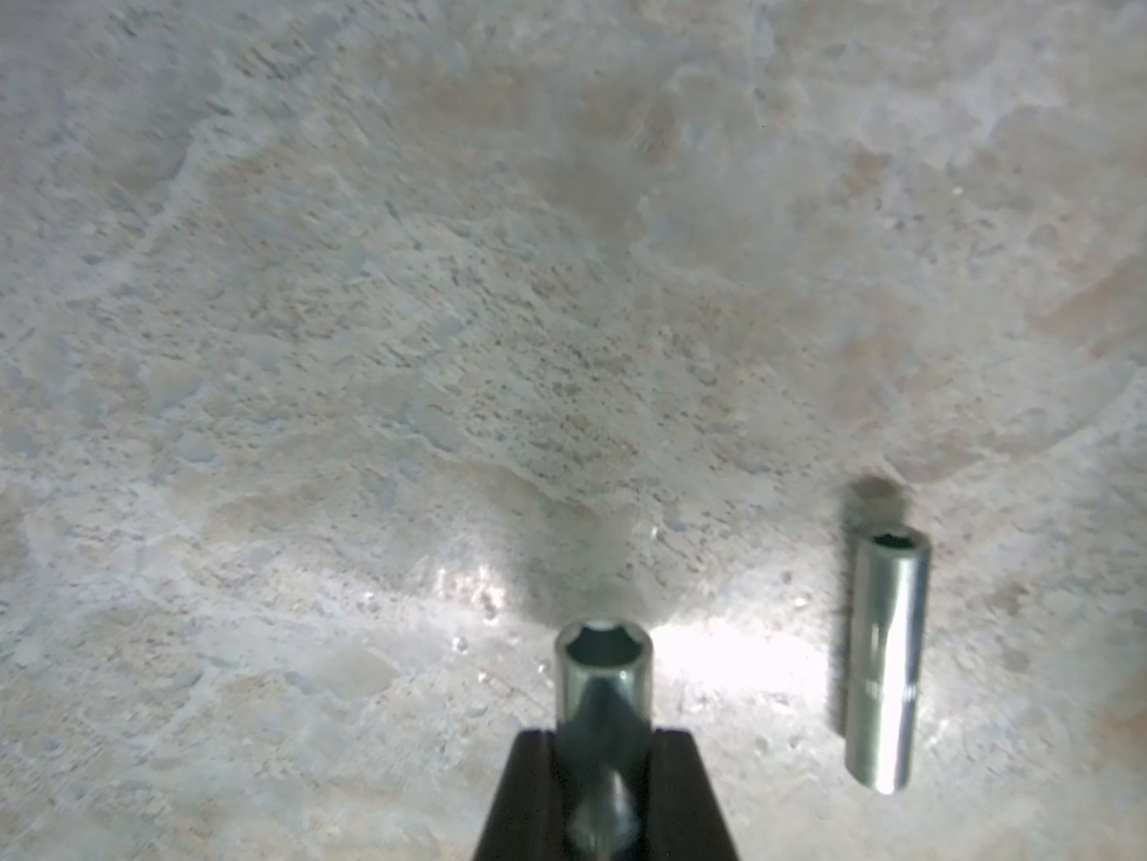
Question: Estimate the physical length of the stubby chrome socket located at [894, 553] from the picture. [millimetres] No need to be exact. Return JSON.
Answer: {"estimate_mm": 47}

